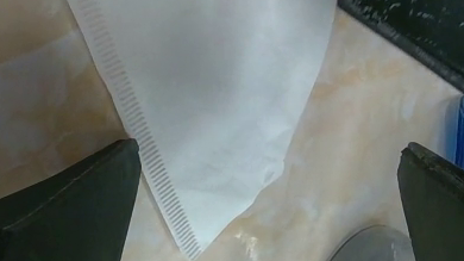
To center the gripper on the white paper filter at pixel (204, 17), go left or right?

left

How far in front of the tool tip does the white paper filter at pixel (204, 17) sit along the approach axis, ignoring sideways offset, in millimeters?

42 mm

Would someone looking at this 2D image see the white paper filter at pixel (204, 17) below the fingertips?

no

